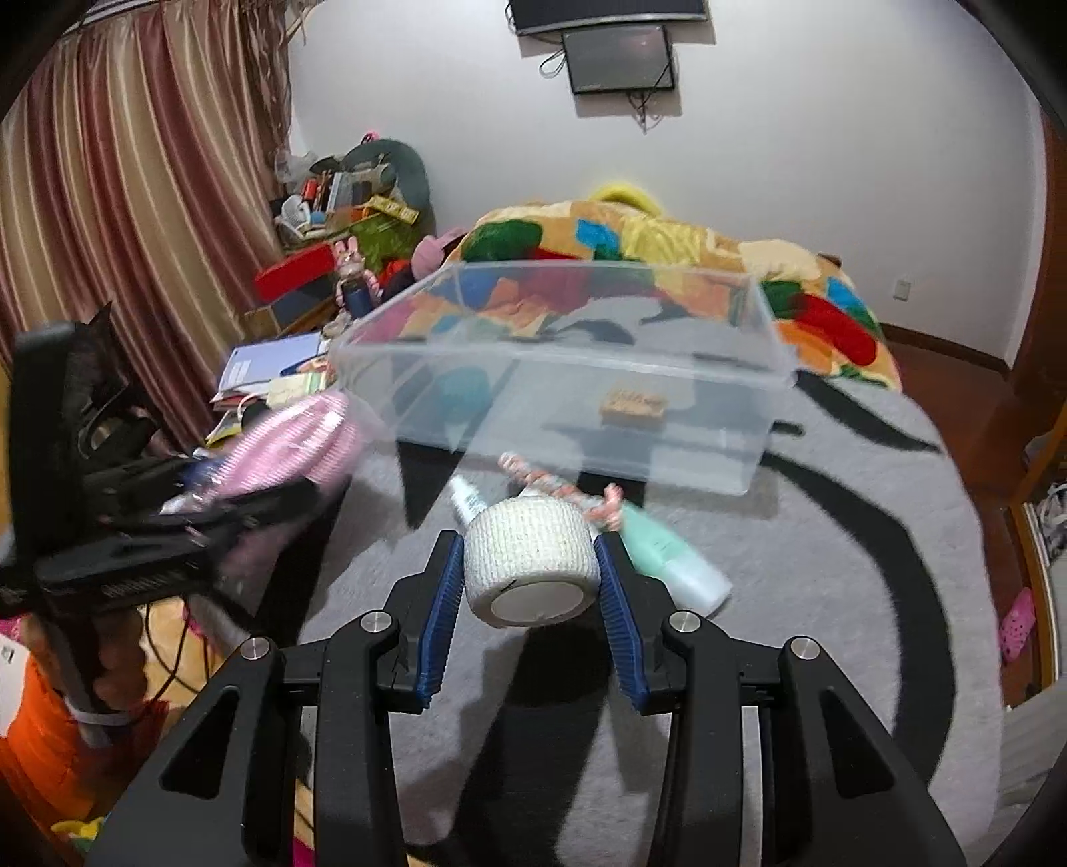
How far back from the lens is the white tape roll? 0.096 m
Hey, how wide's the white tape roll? 0.034 m
